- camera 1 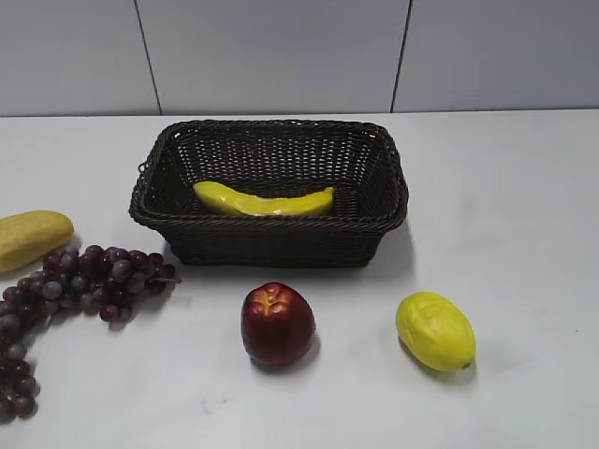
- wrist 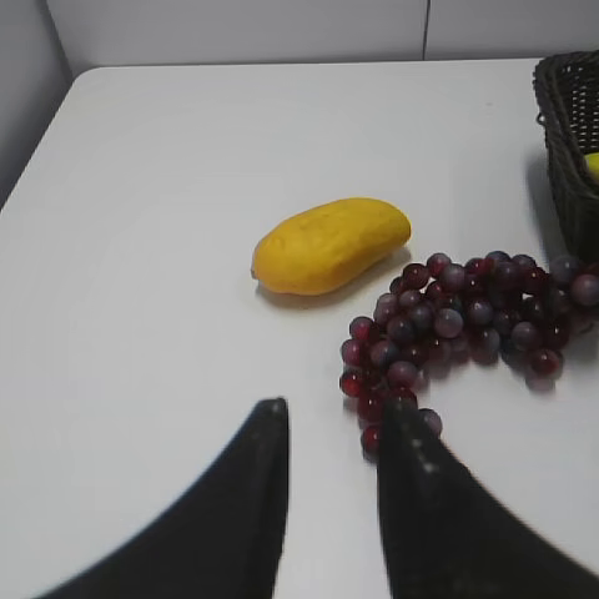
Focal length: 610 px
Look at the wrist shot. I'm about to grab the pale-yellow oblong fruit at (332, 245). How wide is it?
Around 2.3 inches, I'd say.
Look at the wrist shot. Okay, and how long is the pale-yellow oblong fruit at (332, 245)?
Approximately 4.5 inches.
